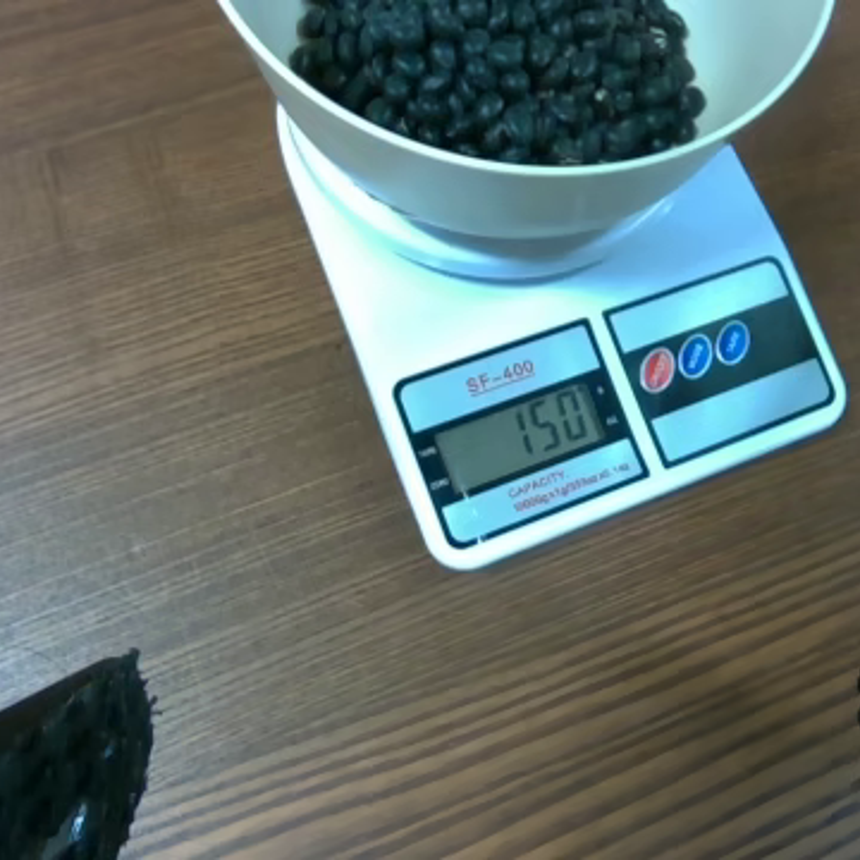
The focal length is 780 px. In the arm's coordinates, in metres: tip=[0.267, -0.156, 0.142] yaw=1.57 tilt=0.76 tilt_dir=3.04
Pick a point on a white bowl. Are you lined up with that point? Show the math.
White bowl: pixel (486, 199)
Where the gripper would land, going straight down: (476, 683)
Error right in the picture ≈ -0.003 m
Error up in the picture ≈ 0.112 m
Picture right, in the arm's axes = (cos(yaw), sin(yaw)) = (cos(1.57), sin(1.57)) = (0.001, 1.000)
Picture up, in the arm's axes = (-sin(yaw), cos(yaw)) = (-1.000, 0.001)
Move = error right × picture right + error up × picture up = -0.003 × (0.001, 1.000) + 0.112 × (-1.000, 0.001) = (-0.112, -0.003) m
Goal = tip + move = (0.267, -0.156) + (-0.112, -0.003) = (0.155, -0.159) m
Distance to move = √((-0.112)² + (-0.003)²) = 0.112 m
Lined up (within 0.02 m)? 0.112 ≥ 0.02, so no
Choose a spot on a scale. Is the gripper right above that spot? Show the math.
Scale: pixel (598, 366)
Where the gripper would land, going straight down: (476, 683)
Error right in the picture ≈ 0.037 m
Error up in the picture ≈ 0.098 m
Picture right, in the arm's axes = (cos(yaw), sin(yaw)) = (cos(1.57), sin(1.57)) = (0.001, 1.000)
Picture up, in the arm's axes = (-sin(yaw), cos(yaw)) = (-1.000, 0.001)
Move = error right × picture right + error up × picture up = 0.037 × (0.001, 1.000) + 0.098 × (-1.000, 0.001) = (-0.098, 0.037) m
Goal = tip + move = (0.267, -0.156) + (-0.098, 0.037) = (0.169, -0.119) m
Distance to move = √((-0.098)² + 0.037²) = 0.105 m
Lined up (within 0.02 m)? 0.105 ≥ 0.02, so no
